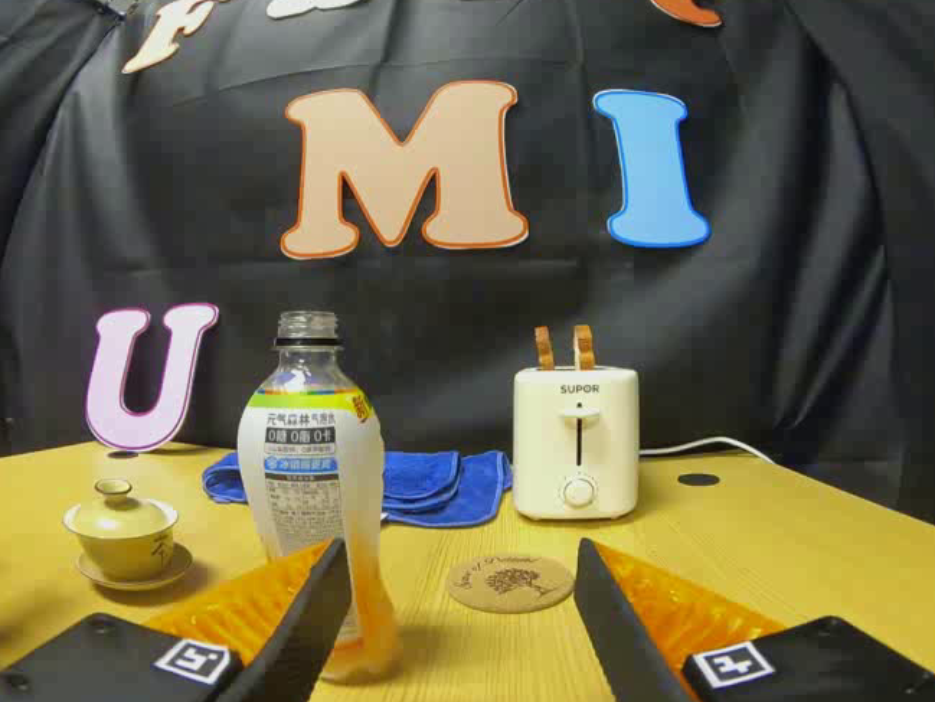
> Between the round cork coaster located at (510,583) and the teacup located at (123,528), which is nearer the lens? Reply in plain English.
Of the teacup located at (123,528) and the round cork coaster located at (510,583), nearest the camera position is the teacup.
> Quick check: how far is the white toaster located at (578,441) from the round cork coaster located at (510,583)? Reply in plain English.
The distance from the white toaster located at (578,441) to the round cork coaster located at (510,583) is 6.7 inches.
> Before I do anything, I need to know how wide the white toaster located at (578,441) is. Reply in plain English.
The width of the white toaster located at (578,441) is 5.0 inches.
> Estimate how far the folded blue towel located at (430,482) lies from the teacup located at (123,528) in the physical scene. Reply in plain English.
Measured point to point, the teacup located at (123,528) and the folded blue towel located at (430,482) are 14.4 inches apart.
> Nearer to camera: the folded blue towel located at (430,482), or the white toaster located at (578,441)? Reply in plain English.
The nearer to the camera, of the folded blue towel located at (430,482) and the white toaster located at (578,441), is the white toaster.
